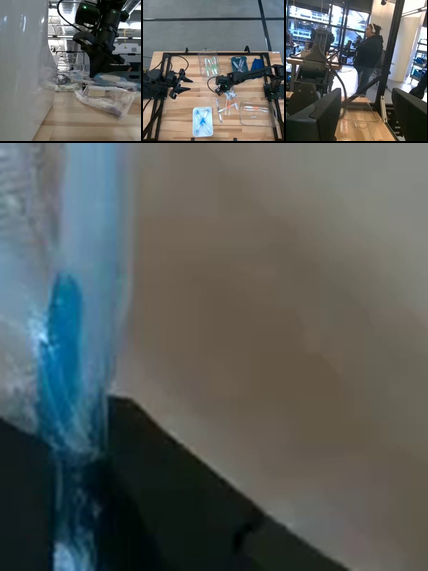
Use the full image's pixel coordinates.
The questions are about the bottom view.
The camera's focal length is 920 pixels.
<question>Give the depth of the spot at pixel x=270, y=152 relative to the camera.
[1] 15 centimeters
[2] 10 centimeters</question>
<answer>1</answer>
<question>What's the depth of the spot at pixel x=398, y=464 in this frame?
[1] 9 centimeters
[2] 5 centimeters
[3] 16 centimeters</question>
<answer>3</answer>
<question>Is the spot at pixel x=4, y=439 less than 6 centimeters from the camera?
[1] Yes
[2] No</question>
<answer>2</answer>
